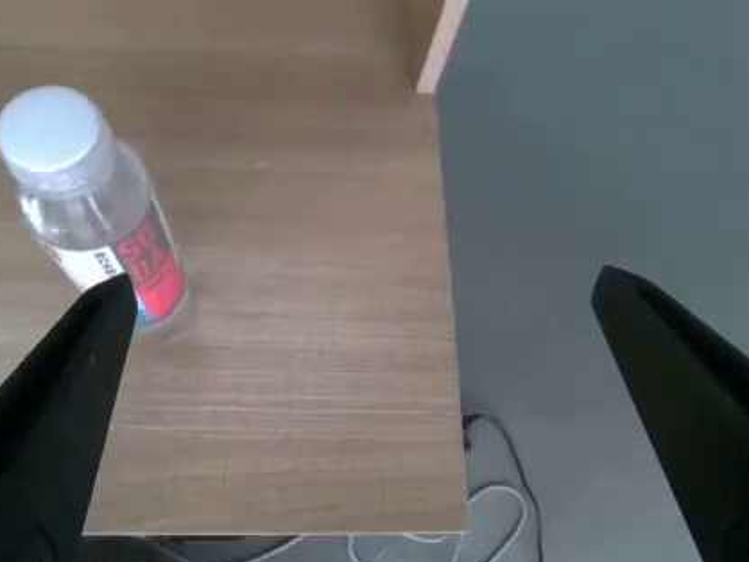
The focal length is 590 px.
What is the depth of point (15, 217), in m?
0.413
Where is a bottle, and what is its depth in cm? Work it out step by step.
Pixel: (90, 212)
Opposite edges: (32, 231), (150, 185)
Apparent size = sqrt((150 - 32)^2 + (231 - 185)^2) = 127 px
True size: about 5.3 cm
Distance from the camera = focal length * true size / apparent size = 590 * 5.3 / 127 = 24.6 cm
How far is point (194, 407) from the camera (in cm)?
37.8
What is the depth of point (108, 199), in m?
0.238
